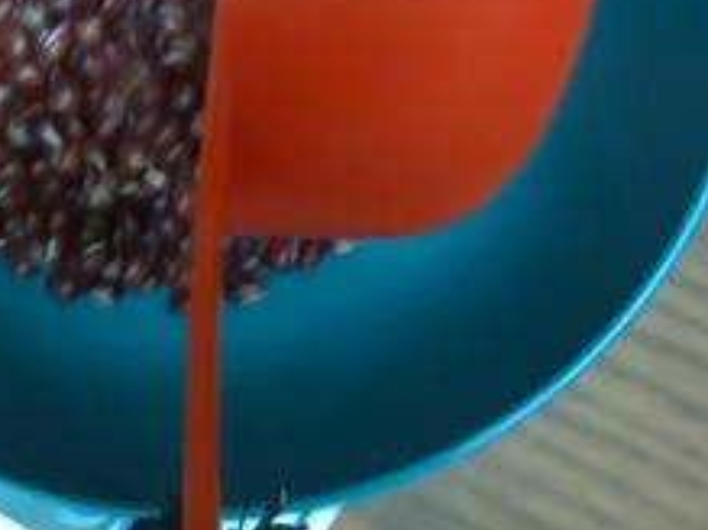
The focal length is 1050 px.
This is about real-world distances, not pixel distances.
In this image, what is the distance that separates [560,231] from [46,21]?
4.02 inches

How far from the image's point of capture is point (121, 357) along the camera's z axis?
7.47 inches

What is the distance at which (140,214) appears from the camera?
19.7cm

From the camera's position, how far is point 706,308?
26.5cm

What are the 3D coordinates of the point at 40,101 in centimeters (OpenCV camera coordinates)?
(-6.0, -3.1, 19.3)

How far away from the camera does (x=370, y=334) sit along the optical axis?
194 millimetres

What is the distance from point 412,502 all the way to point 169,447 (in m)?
0.10

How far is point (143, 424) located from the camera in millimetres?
172

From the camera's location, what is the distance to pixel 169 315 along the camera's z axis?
201 mm

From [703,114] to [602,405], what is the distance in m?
0.12

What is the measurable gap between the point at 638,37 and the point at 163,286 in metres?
0.10

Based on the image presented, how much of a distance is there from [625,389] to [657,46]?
0.12 meters

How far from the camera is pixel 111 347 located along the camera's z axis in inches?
7.50

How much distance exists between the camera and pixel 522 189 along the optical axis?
0.19 m

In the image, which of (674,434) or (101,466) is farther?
(674,434)

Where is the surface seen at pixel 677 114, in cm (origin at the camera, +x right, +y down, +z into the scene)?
(4.8, -2.3, 16.4)

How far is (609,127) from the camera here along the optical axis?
0.18 metres

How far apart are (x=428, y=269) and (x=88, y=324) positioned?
0.07 metres

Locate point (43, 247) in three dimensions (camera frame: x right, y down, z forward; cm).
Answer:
(-5.9, -0.3, 19.4)
